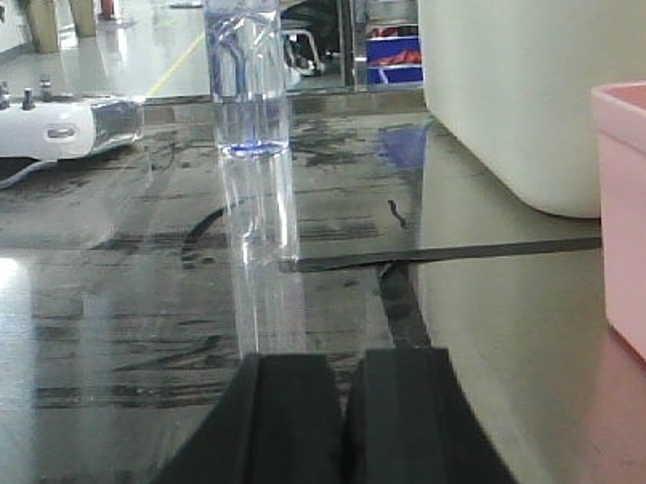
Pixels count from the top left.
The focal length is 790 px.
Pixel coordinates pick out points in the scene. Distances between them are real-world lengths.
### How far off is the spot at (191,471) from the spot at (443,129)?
61.1 centimetres

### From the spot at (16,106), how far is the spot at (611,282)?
42.4 centimetres

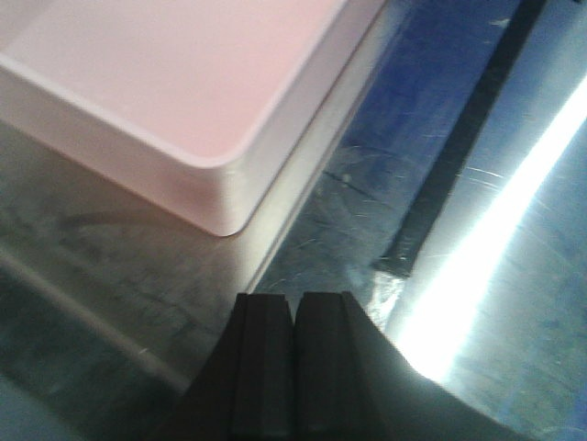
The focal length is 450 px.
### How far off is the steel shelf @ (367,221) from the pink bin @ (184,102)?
13.3 centimetres

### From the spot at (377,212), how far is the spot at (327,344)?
16.3 centimetres

